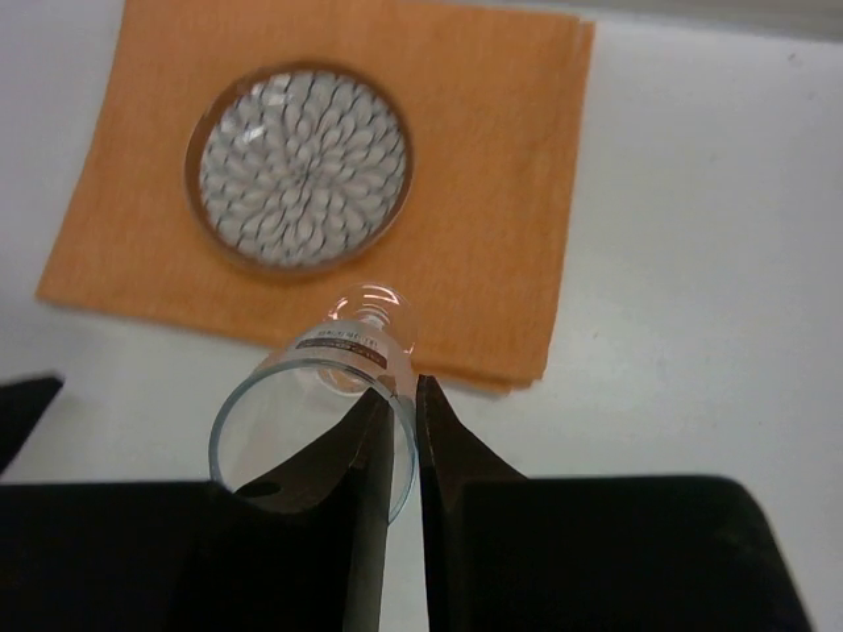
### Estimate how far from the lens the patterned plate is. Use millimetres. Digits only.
479

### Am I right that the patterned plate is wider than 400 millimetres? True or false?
false

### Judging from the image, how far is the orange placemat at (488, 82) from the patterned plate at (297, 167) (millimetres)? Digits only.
198

